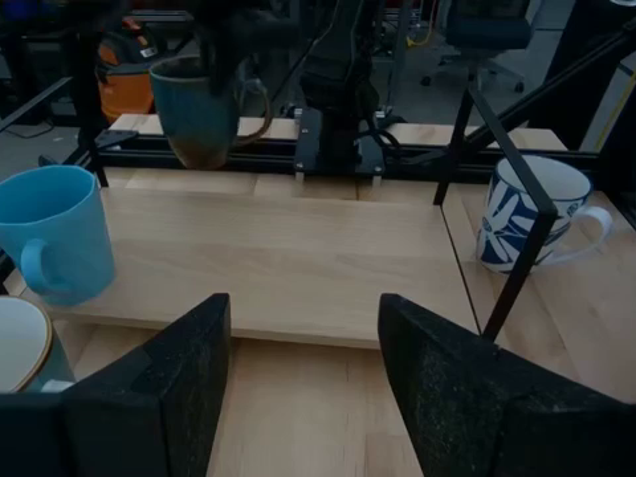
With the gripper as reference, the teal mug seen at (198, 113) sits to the left.
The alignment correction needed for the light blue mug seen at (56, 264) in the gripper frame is 18.2cm left and 7.5cm down.
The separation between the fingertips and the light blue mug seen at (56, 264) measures 29.0cm.
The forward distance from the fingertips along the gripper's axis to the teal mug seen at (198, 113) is 38.7cm.
